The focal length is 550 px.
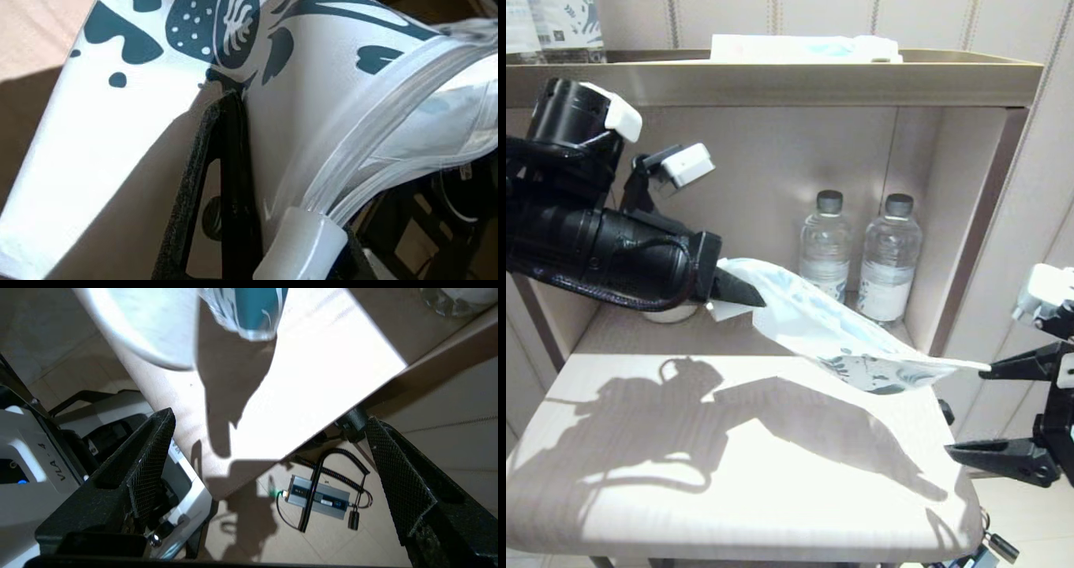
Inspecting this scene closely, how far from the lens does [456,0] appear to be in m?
1.375

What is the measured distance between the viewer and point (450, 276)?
2.061ft

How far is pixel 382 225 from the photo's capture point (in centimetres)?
58.1

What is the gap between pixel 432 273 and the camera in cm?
61.5

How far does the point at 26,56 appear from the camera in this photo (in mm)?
245

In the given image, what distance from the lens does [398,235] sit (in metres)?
0.592

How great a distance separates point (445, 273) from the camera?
0.627 m

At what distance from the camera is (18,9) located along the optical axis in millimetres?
246

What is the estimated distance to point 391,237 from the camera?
585mm
